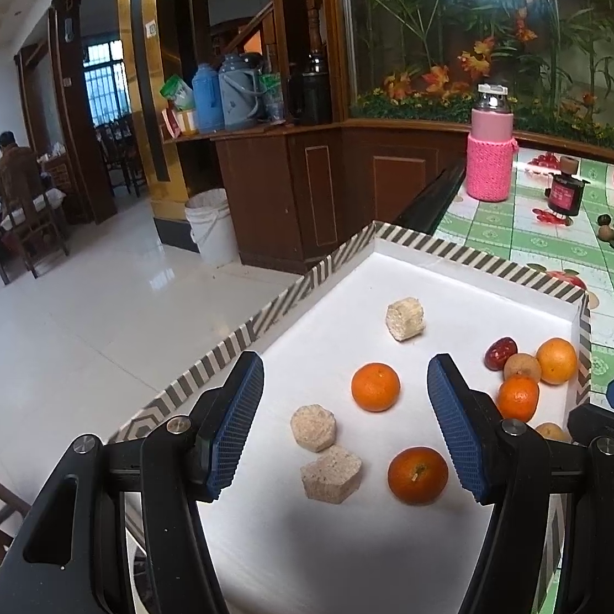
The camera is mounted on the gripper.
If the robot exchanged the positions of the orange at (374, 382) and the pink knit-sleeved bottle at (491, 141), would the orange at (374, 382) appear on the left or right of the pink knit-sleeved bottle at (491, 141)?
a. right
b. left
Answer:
a
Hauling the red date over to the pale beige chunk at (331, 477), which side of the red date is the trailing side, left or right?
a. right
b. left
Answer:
a
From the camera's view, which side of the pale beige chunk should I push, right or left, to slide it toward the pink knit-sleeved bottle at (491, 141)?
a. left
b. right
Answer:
a
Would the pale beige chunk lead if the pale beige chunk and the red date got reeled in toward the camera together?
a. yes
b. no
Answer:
a
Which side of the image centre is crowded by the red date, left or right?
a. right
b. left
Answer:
a
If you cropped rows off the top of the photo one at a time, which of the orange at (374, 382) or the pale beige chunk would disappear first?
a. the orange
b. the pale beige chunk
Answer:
a
